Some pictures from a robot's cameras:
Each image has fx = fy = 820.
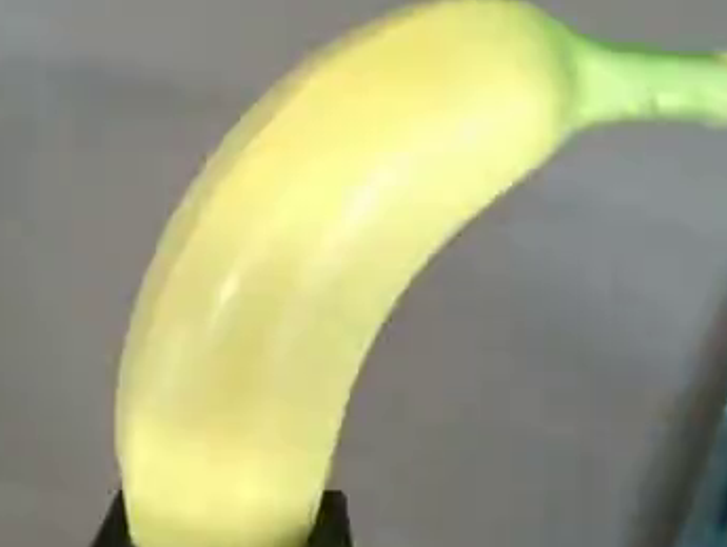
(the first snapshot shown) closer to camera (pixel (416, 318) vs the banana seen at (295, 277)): The banana seen at (295, 277)
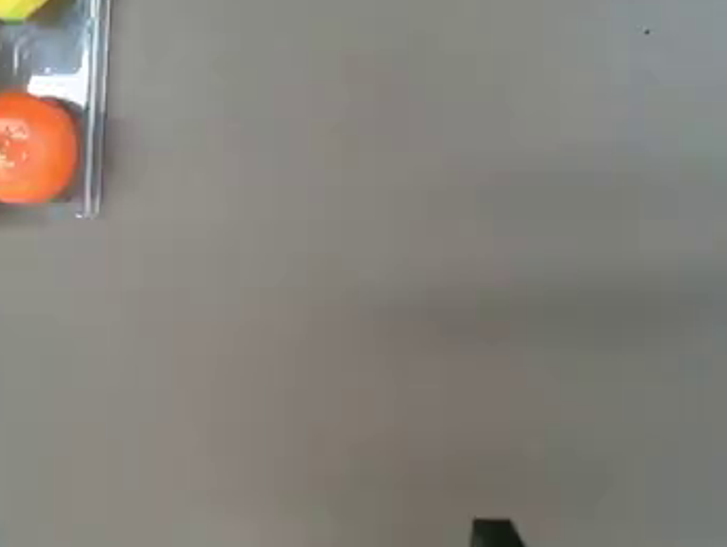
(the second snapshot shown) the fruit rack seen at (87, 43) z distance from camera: 56.3 cm
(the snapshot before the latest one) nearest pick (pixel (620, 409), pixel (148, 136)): Pixel (148, 136)
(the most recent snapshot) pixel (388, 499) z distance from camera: 64.6 cm
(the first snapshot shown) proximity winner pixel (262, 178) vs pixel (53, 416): Pixel (262, 178)
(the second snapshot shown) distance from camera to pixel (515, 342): 63.3 cm
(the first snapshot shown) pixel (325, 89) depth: 12.0 cm
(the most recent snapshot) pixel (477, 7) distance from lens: 58.7 cm
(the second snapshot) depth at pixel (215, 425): 62.4 cm
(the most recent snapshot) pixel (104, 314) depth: 60.2 cm
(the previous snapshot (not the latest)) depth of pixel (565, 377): 36.4 cm
